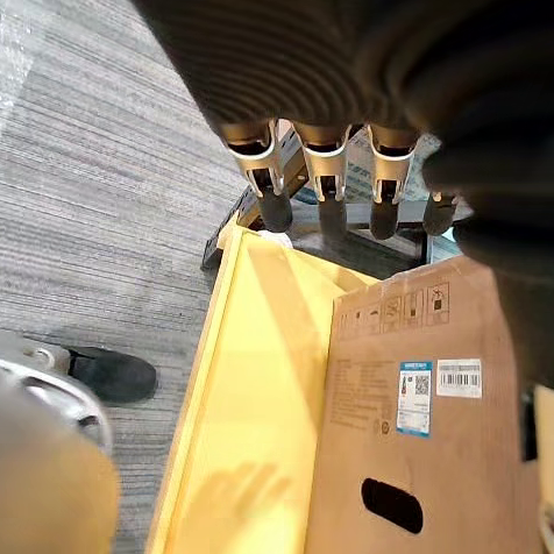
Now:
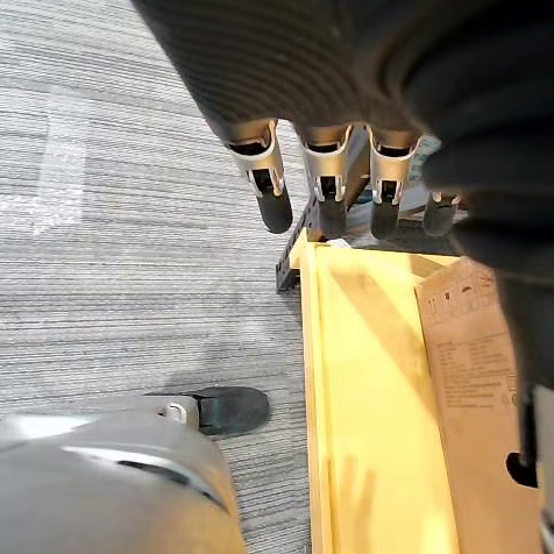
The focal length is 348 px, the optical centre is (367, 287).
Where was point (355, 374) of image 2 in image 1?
[244, 368]
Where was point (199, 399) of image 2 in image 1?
[75, 356]
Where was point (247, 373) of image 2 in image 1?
[141, 342]
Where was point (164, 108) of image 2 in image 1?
[134, 48]
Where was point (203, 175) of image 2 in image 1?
[155, 127]
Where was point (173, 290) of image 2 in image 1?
[84, 235]
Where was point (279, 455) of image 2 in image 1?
[152, 436]
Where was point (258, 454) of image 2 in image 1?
[129, 430]
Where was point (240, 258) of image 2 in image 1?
[170, 223]
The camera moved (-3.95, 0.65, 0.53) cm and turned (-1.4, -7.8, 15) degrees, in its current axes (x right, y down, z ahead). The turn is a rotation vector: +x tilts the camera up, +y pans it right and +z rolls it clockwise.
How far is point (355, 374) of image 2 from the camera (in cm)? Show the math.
Match in image 1: (244, 368)
Lens distortion: small
With the camera's turn undone = (244, 368) rotated by (1.4, 7.8, -15) degrees = (318, 379)
Disparity in x = 318 - 355 = -37 px
Pixels from centre = 318 - 367 = -49 px
Depth = (focal length * move right - pixels from centre * move ahead) / disparity = (348 * (-3.95) - (-49) * 0.53) / (-37) = (-1374.6 - (-25.97)) / (-37) = -1348.63 / (-37) = 36.4 cm
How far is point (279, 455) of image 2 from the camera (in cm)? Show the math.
Match in image 1: (152, 436)
Lens distortion: small
With the camera's turn undone = (152, 436) rotated by (1.4, 7.8, -15) degrees = (254, 458)
Disparity in x = 254 - 279 = -25 px
Pixels from centre = 254 - 367 = -113 px
Depth = (focal length * move right - pixels from centre * move ahead) / disparity = (348 * (-3.95) - (-113) * 0.53) / (-25) = (-1374.6 - (-59.89)) / (-25) = -1314.71 / (-25) = 52.6 cm
